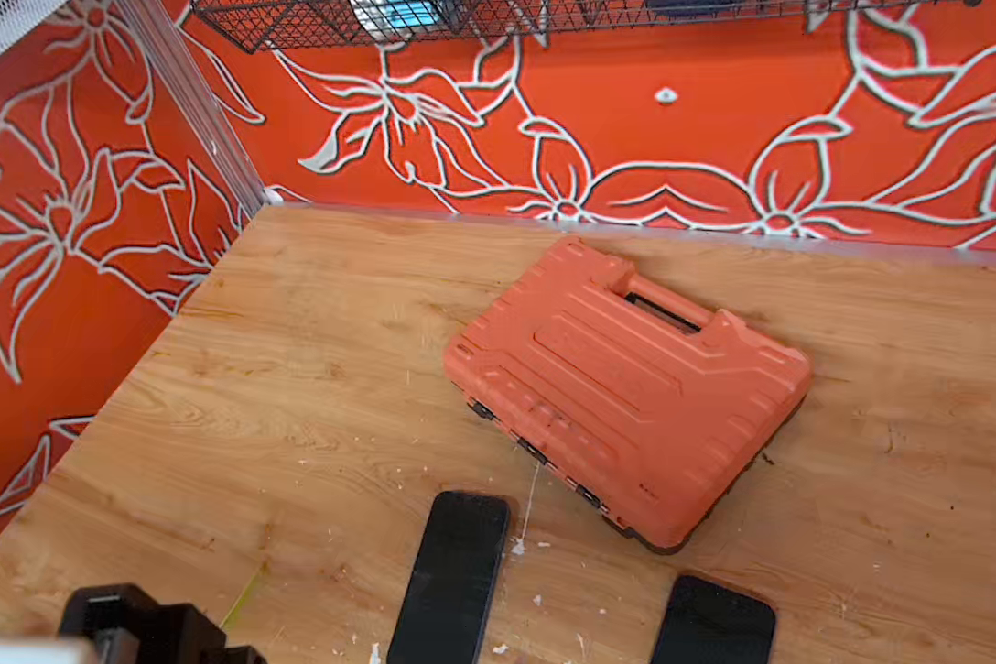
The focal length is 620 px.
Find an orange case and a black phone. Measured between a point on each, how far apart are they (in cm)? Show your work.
Orange case: at (642, 389), depth ≈ 49.6 cm
Black phone: at (440, 625), depth ≈ 48.4 cm
Difference across the image ≈ 23.7 cm
Depth difference = 49.6 − 48.4 = 1.2 cm
Straight-line distance = √(difference across the image² + depth difference²) = √(23.7² + 1.2²) = 23.7 cm
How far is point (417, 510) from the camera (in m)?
0.553
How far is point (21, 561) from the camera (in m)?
0.642
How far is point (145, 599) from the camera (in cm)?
16.3
